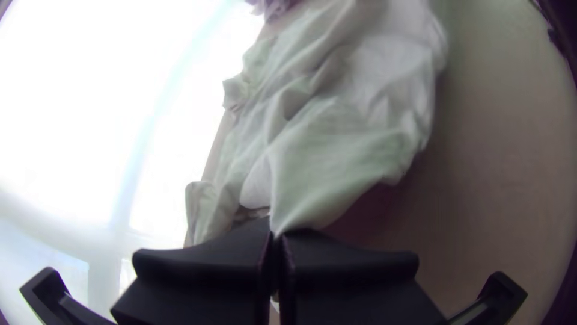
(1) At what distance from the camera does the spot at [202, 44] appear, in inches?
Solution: Approximately 25.0 inches
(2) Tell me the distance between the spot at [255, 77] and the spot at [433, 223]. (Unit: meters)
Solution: Approximately 0.398 meters
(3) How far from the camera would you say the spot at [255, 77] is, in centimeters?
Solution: Approximately 40.4 centimeters
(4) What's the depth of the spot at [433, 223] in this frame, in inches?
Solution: Approximately 5.0 inches
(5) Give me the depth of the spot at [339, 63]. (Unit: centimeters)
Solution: Approximately 23.6 centimeters
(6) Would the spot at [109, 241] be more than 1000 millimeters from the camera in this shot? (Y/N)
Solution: N
